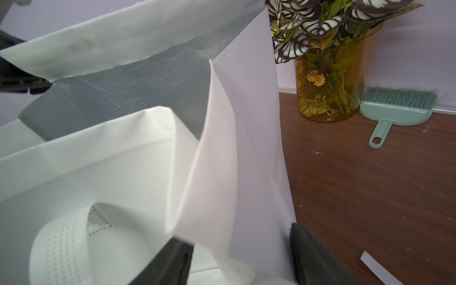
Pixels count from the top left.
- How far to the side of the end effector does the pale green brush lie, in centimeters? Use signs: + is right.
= 34.8
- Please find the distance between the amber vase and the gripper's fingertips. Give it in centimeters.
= 34.4
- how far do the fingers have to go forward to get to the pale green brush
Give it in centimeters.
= 27.3
